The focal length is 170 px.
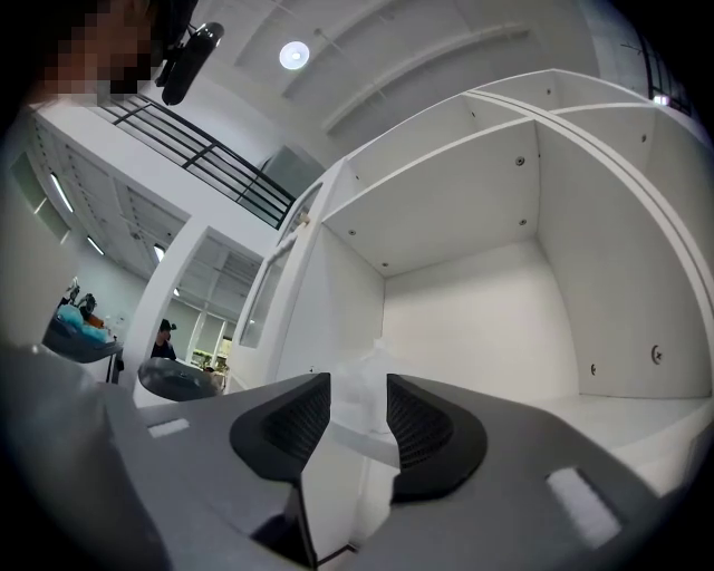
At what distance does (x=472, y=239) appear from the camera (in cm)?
30.0

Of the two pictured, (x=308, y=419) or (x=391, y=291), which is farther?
(x=391, y=291)

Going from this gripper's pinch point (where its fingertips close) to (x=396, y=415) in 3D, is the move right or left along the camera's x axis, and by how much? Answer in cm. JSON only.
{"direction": "right", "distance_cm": 3.2}

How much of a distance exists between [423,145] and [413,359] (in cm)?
57.6

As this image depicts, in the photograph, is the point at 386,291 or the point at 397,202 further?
the point at 386,291

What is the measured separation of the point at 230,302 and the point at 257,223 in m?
3.19

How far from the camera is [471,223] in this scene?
0.27 m

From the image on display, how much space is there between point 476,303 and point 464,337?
0.232ft

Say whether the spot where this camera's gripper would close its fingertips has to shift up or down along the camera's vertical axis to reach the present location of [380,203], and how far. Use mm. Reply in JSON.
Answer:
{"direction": "up", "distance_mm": 199}

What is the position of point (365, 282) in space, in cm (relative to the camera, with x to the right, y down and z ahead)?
(1.8, -1.2, 39.9)

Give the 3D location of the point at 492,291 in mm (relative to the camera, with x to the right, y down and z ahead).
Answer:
(263, 7, 279)

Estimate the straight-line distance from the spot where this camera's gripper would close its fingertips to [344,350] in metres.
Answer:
0.21

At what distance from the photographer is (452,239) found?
312 mm

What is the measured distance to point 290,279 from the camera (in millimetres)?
263

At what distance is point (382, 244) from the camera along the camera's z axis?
0.36 meters

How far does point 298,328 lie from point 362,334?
151 millimetres

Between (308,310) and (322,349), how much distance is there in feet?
0.23

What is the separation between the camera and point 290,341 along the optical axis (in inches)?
8.91

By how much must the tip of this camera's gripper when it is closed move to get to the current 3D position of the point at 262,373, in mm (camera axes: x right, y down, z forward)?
(-123, 63, 91)

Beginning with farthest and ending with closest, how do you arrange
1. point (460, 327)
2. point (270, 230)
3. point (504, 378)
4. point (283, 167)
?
point (283, 167) > point (270, 230) > point (460, 327) > point (504, 378)

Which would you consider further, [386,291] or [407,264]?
[386,291]

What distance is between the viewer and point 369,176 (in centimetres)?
50.5

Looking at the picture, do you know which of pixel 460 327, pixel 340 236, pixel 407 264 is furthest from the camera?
pixel 407 264

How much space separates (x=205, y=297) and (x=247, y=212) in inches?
137.69

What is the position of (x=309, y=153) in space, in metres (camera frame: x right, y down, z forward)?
(-0.952, -2.659, 2.745)

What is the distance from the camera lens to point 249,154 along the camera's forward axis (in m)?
2.18

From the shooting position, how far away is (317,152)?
2.85 metres
